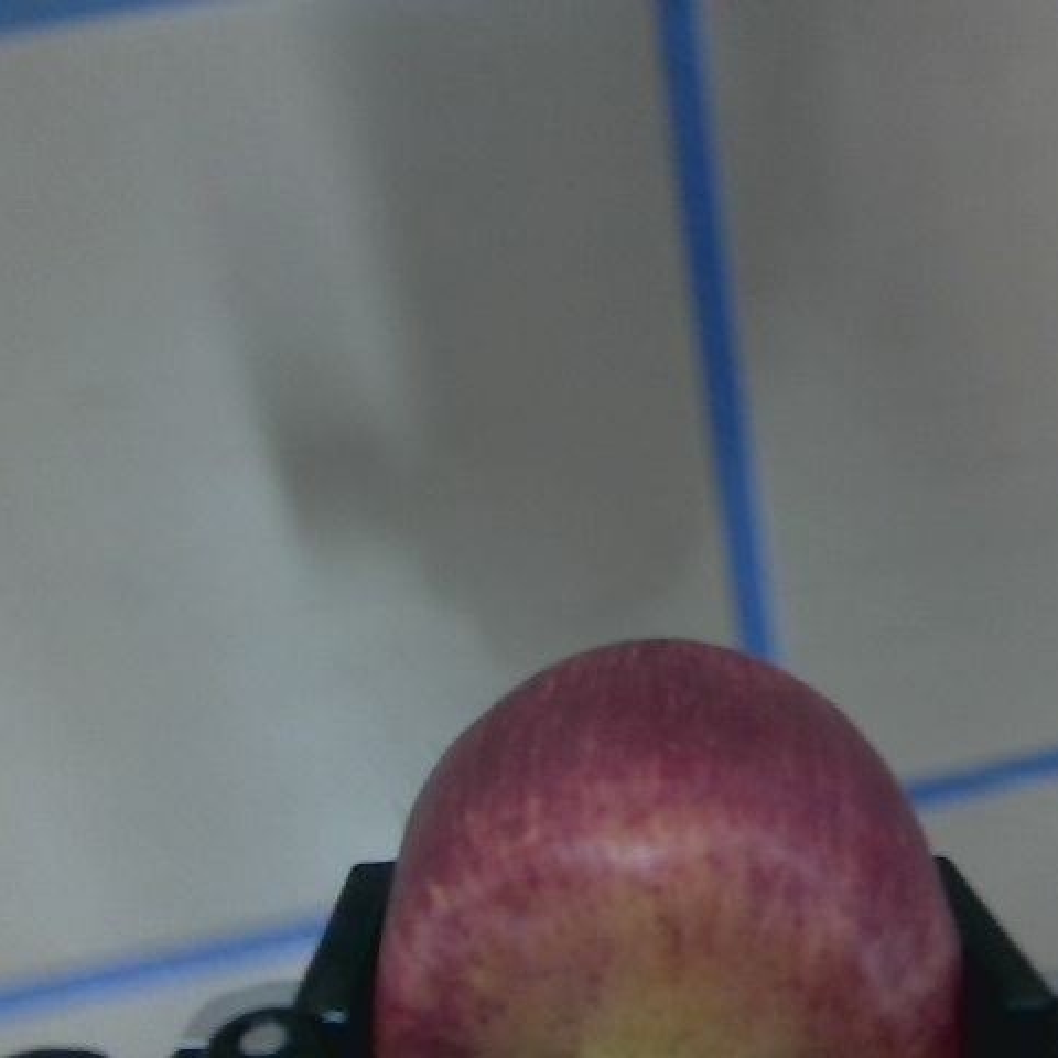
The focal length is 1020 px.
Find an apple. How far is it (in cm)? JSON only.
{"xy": [662, 860], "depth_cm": 13.1}
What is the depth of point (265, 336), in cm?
24.3
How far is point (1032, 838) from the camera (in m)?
0.29
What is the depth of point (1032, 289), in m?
0.26
